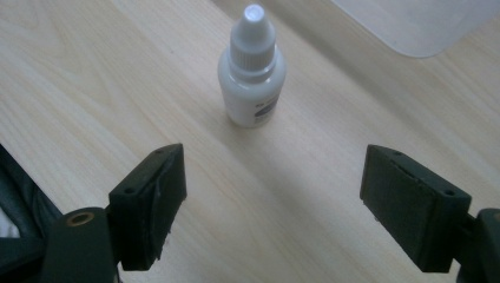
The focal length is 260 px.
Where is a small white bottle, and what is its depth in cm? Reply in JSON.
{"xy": [252, 66], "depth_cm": 9.8}
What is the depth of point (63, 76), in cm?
16.4
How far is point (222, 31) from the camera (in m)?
0.172
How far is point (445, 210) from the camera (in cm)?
6.4
